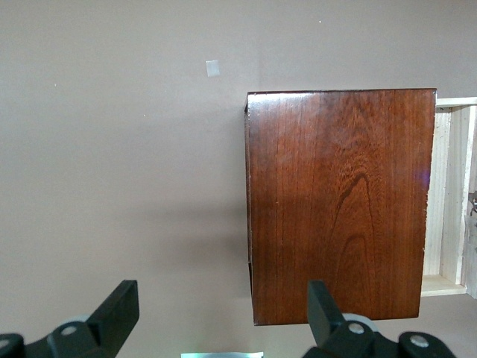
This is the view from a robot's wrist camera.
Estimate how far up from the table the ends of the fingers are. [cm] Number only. 45.2
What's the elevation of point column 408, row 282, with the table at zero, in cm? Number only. 20.9
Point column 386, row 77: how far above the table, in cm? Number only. 0.0
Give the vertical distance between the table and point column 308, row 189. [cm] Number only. 20.7
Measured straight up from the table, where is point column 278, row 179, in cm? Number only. 20.6
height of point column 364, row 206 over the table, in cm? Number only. 20.9
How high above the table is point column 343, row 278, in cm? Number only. 21.0
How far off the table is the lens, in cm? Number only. 60.4
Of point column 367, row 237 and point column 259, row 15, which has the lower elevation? point column 259, row 15
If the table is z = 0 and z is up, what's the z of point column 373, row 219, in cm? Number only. 21.0
